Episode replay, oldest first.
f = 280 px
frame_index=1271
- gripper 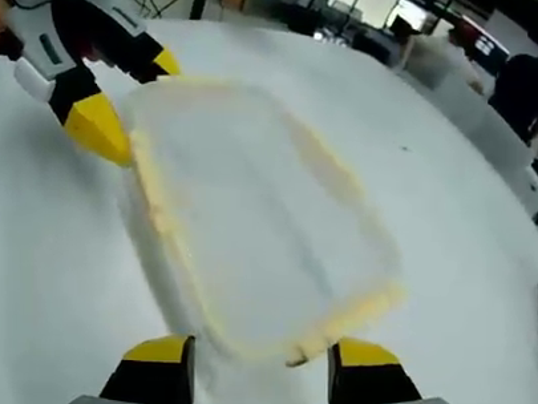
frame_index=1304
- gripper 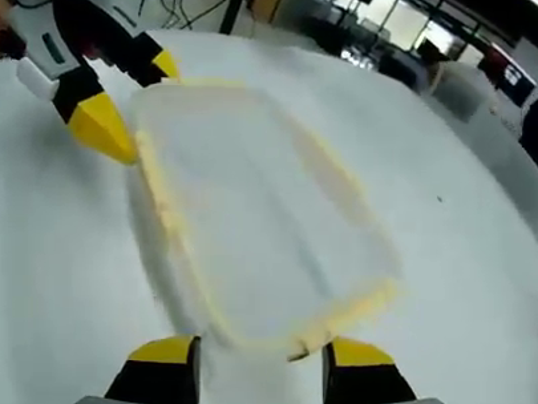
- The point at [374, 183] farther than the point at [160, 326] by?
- 17.8 centimeters
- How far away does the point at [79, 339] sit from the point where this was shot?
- 11.1 centimeters
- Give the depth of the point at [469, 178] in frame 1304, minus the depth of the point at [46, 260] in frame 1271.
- 39.4 centimeters
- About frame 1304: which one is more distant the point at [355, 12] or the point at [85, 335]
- The point at [355, 12]
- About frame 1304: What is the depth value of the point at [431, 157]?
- 47.7 centimeters
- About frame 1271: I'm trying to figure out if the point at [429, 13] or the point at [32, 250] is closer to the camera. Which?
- The point at [32, 250]
